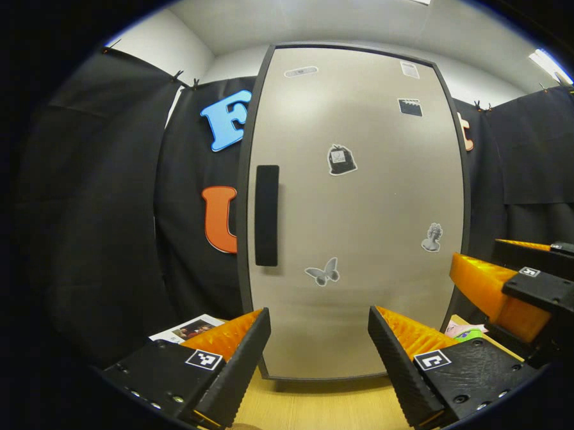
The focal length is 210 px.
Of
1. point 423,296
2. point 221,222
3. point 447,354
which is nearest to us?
point 447,354

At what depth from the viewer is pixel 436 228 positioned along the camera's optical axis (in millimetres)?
261

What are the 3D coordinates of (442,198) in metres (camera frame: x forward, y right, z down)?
(0.261, 0.248, -0.034)

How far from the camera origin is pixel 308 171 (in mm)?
284

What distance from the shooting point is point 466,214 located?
0.253 metres

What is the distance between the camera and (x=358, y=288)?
274 mm

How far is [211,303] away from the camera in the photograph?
77.6cm

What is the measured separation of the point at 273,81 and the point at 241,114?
650 mm

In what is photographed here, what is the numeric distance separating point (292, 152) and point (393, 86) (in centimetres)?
25.0

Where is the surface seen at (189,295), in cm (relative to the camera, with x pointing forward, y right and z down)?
(79.4, -46.2, 40.3)

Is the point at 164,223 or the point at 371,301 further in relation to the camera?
the point at 164,223

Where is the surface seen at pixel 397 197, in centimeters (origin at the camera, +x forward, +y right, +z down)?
(27.1, 16.2, -3.1)

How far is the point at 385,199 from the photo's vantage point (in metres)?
0.272

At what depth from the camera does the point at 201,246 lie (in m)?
0.781

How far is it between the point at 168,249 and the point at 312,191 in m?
0.798

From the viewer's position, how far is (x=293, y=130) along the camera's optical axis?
0.944 feet

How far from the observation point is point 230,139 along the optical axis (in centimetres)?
84.4

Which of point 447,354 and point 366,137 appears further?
point 366,137

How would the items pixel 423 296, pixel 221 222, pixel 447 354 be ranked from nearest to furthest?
pixel 447 354, pixel 423 296, pixel 221 222

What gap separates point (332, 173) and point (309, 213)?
0.237 feet

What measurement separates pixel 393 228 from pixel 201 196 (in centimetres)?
75.9

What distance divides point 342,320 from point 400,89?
48.0 cm

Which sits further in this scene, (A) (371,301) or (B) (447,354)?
(A) (371,301)
